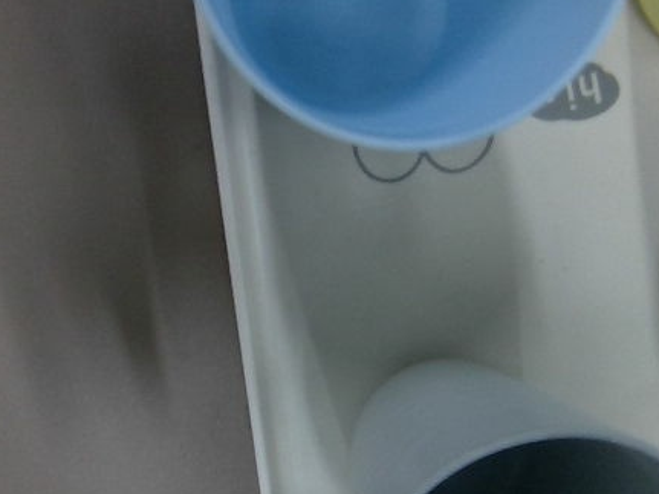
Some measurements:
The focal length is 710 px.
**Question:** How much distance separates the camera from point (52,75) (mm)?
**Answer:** 193 millimetres from the camera.

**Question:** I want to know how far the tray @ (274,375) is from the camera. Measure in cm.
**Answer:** Close to 20.9 centimetres.

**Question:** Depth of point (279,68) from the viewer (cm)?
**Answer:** Roughly 19.5 centimetres.

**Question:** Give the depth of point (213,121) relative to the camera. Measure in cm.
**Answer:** That's 19.8 centimetres.

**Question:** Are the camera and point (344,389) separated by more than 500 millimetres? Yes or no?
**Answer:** no

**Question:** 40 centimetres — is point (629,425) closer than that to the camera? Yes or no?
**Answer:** yes

